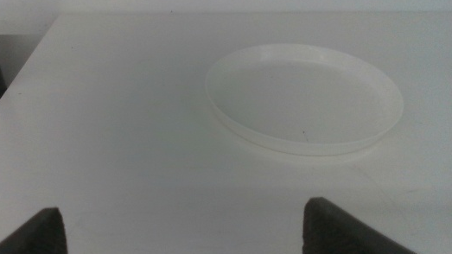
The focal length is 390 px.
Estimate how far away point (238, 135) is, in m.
0.350
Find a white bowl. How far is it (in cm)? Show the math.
Location: (301, 97)
Opposite edges: (206, 86), (401, 114)
Apparent size = √((401 - 206)² + (114 - 86)²) = 197 px
True size ≈ 18.1 cm
Depth = focal length × true size / apparent size = 390 × 18.1 / 197 = 35.8 cm
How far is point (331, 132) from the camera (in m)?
0.353
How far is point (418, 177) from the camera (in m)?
0.310
